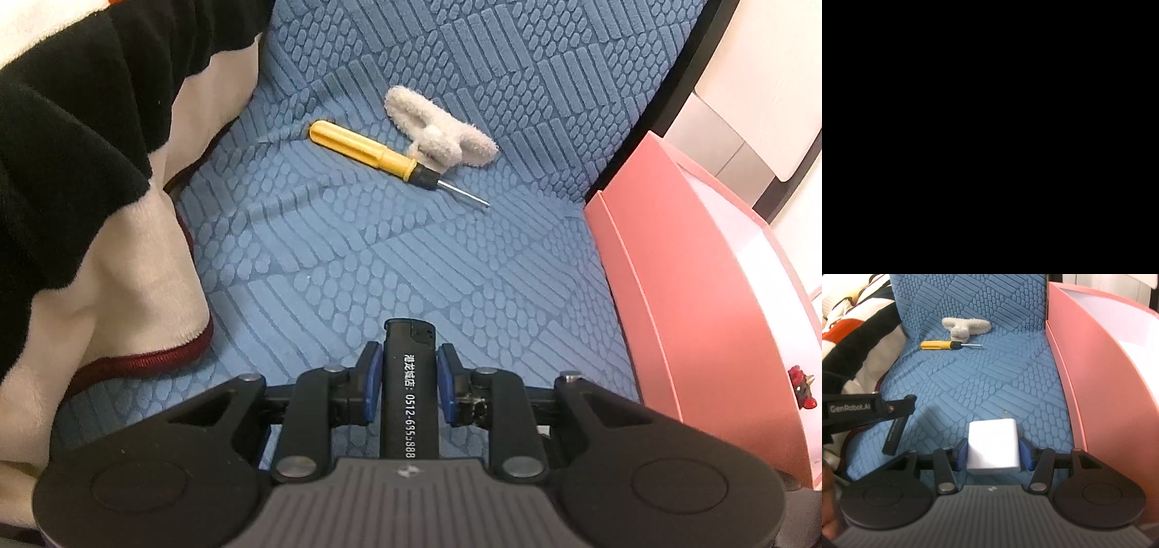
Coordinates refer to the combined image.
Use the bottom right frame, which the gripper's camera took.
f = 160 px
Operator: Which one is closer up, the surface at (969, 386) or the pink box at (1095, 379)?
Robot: The pink box at (1095, 379).
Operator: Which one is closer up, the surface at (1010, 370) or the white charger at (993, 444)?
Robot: The white charger at (993, 444).
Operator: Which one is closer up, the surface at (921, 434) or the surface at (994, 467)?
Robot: The surface at (994, 467).
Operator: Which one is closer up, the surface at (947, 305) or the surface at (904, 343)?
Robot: The surface at (947, 305).
